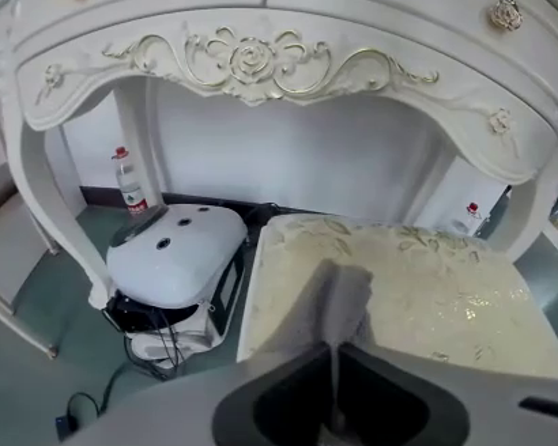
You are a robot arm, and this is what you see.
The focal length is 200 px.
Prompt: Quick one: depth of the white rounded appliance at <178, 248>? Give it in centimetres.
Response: approx. 40.3 centimetres

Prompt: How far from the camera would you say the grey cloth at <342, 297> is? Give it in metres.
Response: approx. 0.101 metres

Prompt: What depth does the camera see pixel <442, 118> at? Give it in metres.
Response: approx. 0.154 metres

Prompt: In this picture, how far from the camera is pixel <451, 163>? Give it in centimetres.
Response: approx. 46.9 centimetres

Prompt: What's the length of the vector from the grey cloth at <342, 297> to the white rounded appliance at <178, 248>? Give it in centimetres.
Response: approx. 38.0 centimetres

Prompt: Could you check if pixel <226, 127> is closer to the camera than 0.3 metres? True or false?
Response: false

